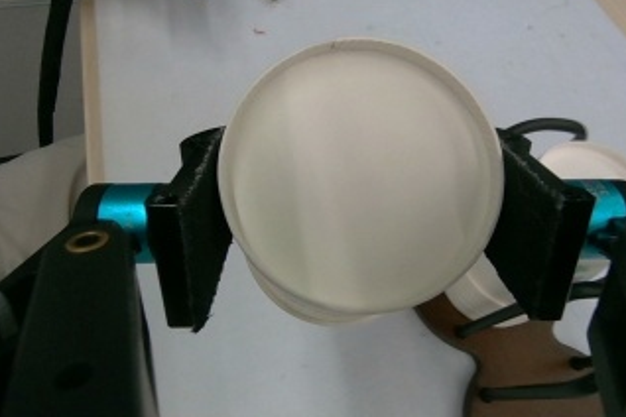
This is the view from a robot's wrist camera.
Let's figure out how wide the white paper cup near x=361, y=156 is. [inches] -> 2.3 in.
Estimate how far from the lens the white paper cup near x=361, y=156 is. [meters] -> 0.094 m.
